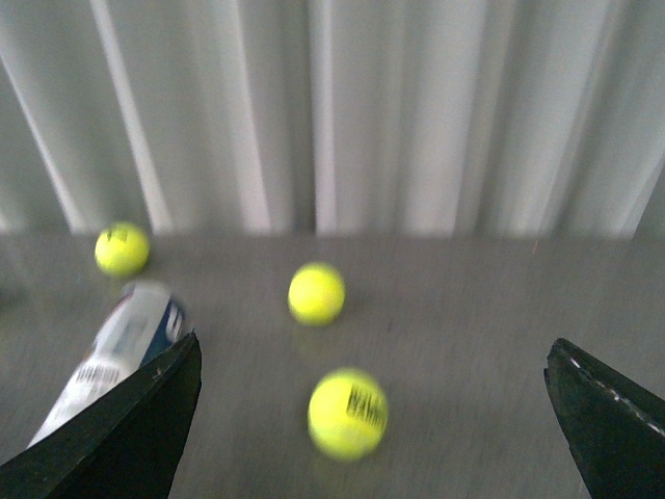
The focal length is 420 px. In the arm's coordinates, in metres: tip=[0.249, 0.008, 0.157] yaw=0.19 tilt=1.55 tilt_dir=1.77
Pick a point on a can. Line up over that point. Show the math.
Can: at (143, 324)
Going straight down, the gripper lands: below the image
Error right in the image ≈ -0.207 m
Error up in the image ≈ 0.237 m
Image right, in the arm's axes = (cos(yaw), sin(yaw)) = (cos(0.19), sin(0.19)) = (0.982, 0.189)
Image up, in the arm's axes = (-sin(yaw), cos(yaw)) = (-0.189, 0.982)
Move = error right · image right + error up · image up = -0.207 · (0.982, 0.189) + 0.237 · (-0.189, 0.982) = (-0.248, 0.194) m
Goal = tip + move = (0.249, 0.008) + (-0.248, 0.194) = (0.001, 0.202) m
Length of the move = √((-0.248)² + 0.194²) = 0.315 m
Lined up before moving (within 0.02 m)? 0.315 ≥ 0.02, so no
